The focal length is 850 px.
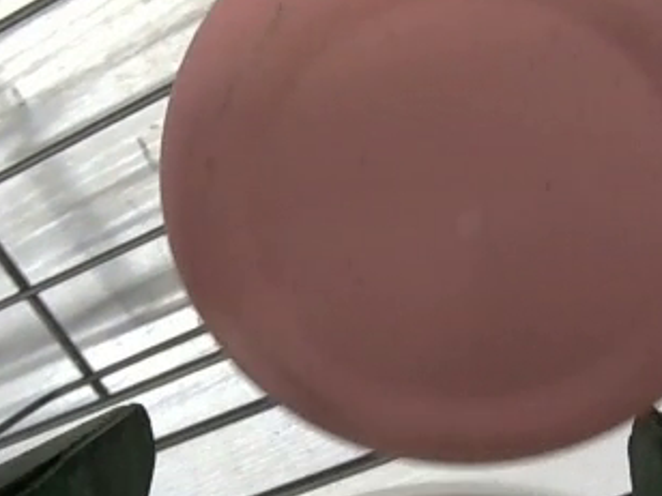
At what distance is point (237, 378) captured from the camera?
277 mm

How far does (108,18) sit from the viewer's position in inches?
9.15

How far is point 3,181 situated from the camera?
256 mm

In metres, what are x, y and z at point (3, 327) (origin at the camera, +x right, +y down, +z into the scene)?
(-0.104, 0.026, 0.278)

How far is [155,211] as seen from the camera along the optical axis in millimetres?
255

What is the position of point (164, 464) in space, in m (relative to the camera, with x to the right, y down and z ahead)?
(-0.058, 0.076, 0.296)

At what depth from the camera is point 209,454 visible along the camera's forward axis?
0.292 m

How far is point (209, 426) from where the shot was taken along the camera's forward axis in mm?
287

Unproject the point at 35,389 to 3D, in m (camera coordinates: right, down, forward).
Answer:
(-0.098, 0.047, 0.288)

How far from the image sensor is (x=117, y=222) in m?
0.257

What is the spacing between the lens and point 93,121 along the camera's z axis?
0.804 ft

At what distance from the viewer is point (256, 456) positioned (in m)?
0.290
